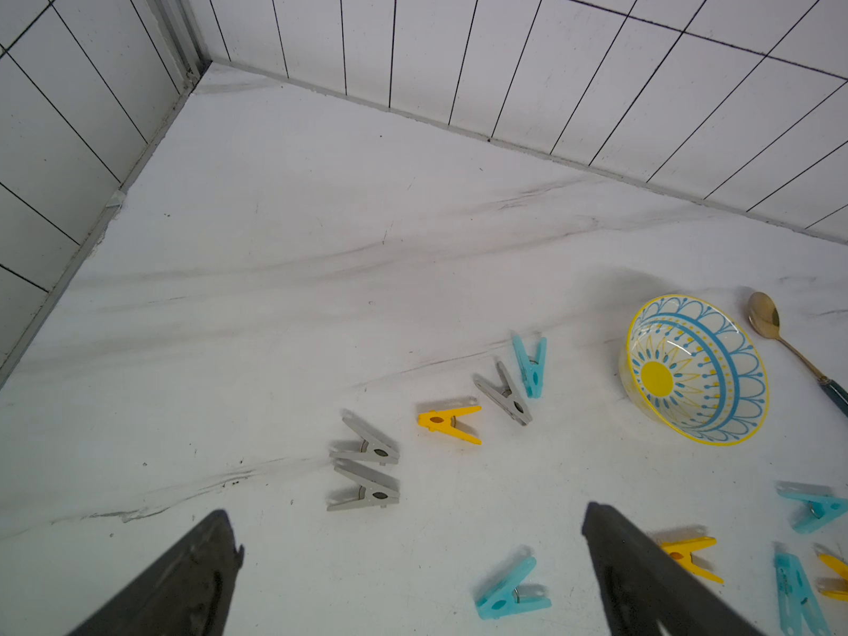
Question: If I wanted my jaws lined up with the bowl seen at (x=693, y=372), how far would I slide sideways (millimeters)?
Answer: About 278 millimeters right.

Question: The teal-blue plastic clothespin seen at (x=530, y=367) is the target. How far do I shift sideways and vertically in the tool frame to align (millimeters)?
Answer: Go 121 millimeters right and 98 millimeters down.

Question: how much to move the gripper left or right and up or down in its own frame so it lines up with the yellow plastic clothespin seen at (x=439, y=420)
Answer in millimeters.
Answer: Shift 34 millimeters right and 123 millimeters down.

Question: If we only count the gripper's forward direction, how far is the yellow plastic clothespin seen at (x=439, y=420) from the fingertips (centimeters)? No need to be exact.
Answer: 17 centimeters forward.

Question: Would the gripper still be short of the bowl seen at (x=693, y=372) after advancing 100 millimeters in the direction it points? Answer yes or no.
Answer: yes

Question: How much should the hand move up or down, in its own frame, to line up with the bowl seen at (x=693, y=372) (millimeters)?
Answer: The gripper should go 106 millimeters down.

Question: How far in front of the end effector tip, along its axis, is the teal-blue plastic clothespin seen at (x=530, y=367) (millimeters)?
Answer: About 213 millimeters, forward only.

